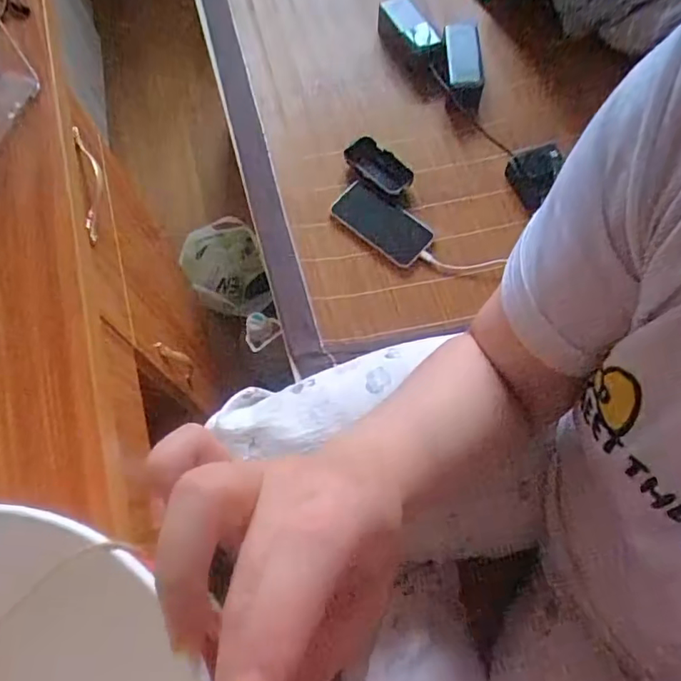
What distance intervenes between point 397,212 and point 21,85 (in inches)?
19.19

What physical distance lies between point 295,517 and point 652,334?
20.7cm

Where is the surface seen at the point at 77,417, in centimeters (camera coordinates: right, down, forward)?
(-15.6, 4.6, 32.2)

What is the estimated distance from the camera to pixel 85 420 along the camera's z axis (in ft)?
1.06

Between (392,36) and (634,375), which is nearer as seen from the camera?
(634,375)

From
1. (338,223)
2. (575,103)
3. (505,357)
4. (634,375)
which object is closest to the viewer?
(634,375)

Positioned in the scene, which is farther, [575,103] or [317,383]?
[575,103]

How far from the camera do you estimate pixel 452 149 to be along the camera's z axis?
30.81 inches

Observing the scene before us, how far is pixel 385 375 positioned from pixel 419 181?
0.38 m

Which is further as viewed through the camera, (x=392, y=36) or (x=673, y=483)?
(x=392, y=36)

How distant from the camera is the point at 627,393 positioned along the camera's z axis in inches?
11.69

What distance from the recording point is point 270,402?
497 millimetres

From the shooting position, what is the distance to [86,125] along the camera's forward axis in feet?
1.89

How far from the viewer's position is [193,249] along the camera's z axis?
1.01m

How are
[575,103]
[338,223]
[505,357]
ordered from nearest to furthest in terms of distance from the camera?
[505,357]
[338,223]
[575,103]

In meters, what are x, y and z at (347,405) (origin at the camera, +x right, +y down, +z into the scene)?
(0.006, 0.057, 0.477)

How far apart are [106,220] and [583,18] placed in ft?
2.43

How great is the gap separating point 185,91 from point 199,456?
0.85m

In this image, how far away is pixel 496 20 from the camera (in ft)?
2.56

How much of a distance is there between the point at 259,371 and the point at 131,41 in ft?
1.77

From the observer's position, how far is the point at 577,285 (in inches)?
12.73

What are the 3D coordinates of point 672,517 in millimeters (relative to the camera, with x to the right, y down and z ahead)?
(182, 97, 299)

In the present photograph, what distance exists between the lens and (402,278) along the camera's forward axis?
0.74 meters
